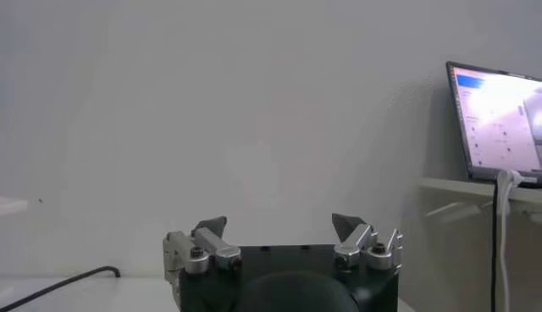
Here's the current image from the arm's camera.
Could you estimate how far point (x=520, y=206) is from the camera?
~45.9 cm
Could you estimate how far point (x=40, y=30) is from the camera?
~47.1 cm
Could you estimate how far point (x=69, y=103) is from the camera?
~48.2 cm
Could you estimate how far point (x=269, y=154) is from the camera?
~54.5 cm
